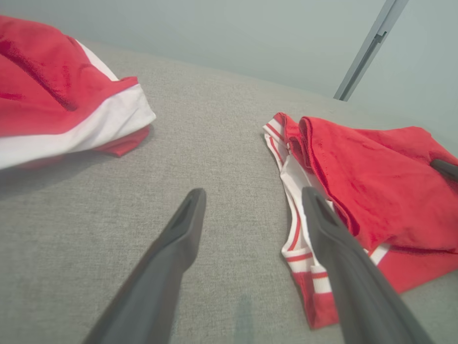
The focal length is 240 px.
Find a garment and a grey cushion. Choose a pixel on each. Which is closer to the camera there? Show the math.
Garment: at (418, 221), depth ≈ 21.5 cm
Grey cushion: at (53, 227), depth ≈ 14.5 cm
Comparison: 14.5 < 21.5
Closer to the camera: grey cushion
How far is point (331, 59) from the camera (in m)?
0.745
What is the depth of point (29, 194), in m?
0.153
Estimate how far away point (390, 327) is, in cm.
5.3
